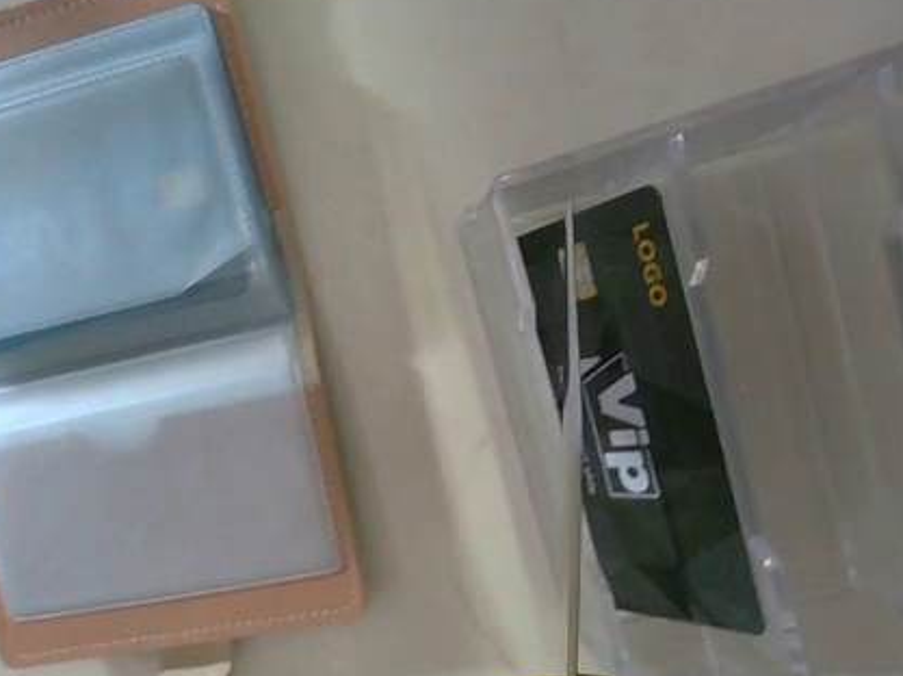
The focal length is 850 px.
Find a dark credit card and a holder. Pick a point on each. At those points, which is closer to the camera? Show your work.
Dark credit card: pixel (661, 419), depth ~ 16.2 cm
Holder: pixel (109, 310), depth ~ 20.0 cm
Compare the depths: 16.2 < 20.0
Answer: dark credit card
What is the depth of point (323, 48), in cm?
19.5
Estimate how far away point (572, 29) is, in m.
0.187
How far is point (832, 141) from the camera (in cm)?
18.3
